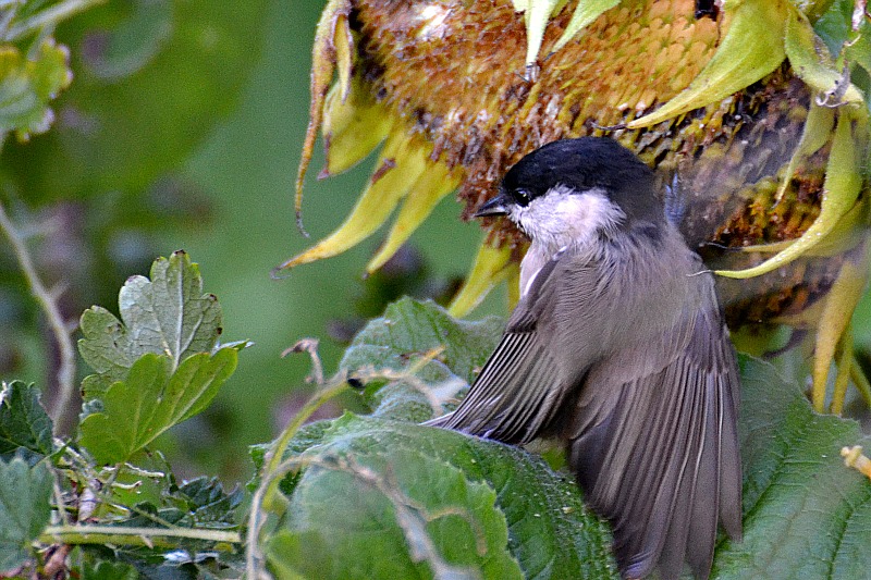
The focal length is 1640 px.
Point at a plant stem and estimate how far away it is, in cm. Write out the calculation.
Location: (131, 534)
Opposite edges: (41, 534), (240, 537)
Apparent size = √((240 - 41)² + (537 - 534)²) = 199 px
True size ≈ 3.6 cm
Distance = focal length · true size / apparent size = 1640 · 3.6 / 199 = 29.7 cm
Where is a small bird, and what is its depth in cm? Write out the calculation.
Location: (617, 356)
Opposite edges: (552, 144), (676, 575)
Apparent size = √((676 - 552)² + (575 - 144)²) = 448 px
True size ≈ 10.6 cm
Distance = focal length · true size / apparent size = 1640 · 10.6 / 448 = 38.8 cm
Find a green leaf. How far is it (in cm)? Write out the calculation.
Location: (439, 504)
Opposite edges: (292, 497), (605, 527)
Apparent size = √((605 - 292)² + (527 - 497)²) = 314 px
True size ≈ 5.9 cm
Distance = focal length · true size / apparent size = 1640 · 5.9 / 314 = 30.8 cm
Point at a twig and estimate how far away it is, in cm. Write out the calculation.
Location: (273, 472)
Opposite edges: (247, 577), (332, 381)
Apparent size = √((332 - 247)² + (577 - 381)²) = 214 px
True size ≈ 3.8 cm
Distance = focal length · true size / apparent size = 1640 · 3.8 / 214 = 29.1 cm
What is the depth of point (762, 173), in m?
0.366
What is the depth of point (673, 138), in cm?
37.6
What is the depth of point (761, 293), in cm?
38.4
